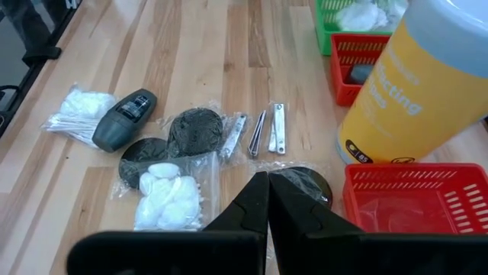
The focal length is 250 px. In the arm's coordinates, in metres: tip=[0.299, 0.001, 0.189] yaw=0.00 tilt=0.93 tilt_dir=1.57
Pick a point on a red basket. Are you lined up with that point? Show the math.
Red basket: pixel (422, 198)
Where the gripper would land if it went straight down: (253, 252)
Error right in the image ≈ 0.214 m
Error up in the image ≈ 0.061 m
Image right, in the arm's axes = (cos(yaw), sin(yaw)) = (cos(0.00), sin(0.00)) = (1.000, 0.000)
Image up, in the arm's axes = (-sin(yaw), cos(yaw)) = (0.000, 1.000)
Move = error right * image right + error up * image up = 0.214 * (1.000, 0.000) + 0.061 * (0.000, 1.000) = (0.214, 0.061) m
New position = tip + move = (0.299, 0.001) + (0.214, 0.061) = (0.513, 0.062) m
Length of the move = sqrt(0.214^2 + 0.061^2) = 0.223 m
Lined up (within 0.02 m)? 0.223 >= 0.02, so no
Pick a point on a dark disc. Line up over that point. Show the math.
Dark disc: pixel (146, 152)
Where the gripper would land if it went straight down: (253, 252)
Error right in the image ≈ -0.143 m
Error up in the image ≈ 0.123 m
Image right, in the arm's axes = (cos(yaw), sin(yaw)) = (cos(0.00), sin(0.00)) = (1.000, 0.000)
Image up, in the arm's axes = (-sin(yaw), cos(yaw)) = (0.000, 1.000)
Move = error right * image right + error up * image up = -0.143 * (1.000, 0.000) + 0.123 * (0.000, 1.000) = (-0.143, 0.123) m
New position = tip + move = (0.299, 0.001) + (-0.143, 0.123) = (0.156, 0.124) m
Length of the move = sqrt((-0.143)^2 + 0.123^2) = 0.189 m
Lined up to begin with (within 0.02 m)? 0.189 >= 0.02, so no
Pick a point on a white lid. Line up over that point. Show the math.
White lid: pixel (446, 23)
Where the gripper would land if it went straight down: (253, 252)
Error right in the image ≈ 0.123 m
Error up in the image ≈ 0.109 m
Image right, in the arm's axes = (cos(yaw), sin(yaw)) = (cos(0.00), sin(0.00)) = (1.000, 0.000)
Image up, in the arm's axes = (-sin(yaw), cos(yaw)) = (0.000, 1.000)
Move = error right * image right + error up * image up = 0.123 * (1.000, 0.000) + 0.109 * (0.000, 1.000) = (0.123, 0.109) m
New position = tip + move = (0.299, 0.001) + (0.123, 0.109) = (0.422, 0.110) m
Length of the move = sqrt(0.123^2 + 0.109^2) = 0.164 m
Lined up to begin with (within 0.02 m)? 0.164 >= 0.02, so no
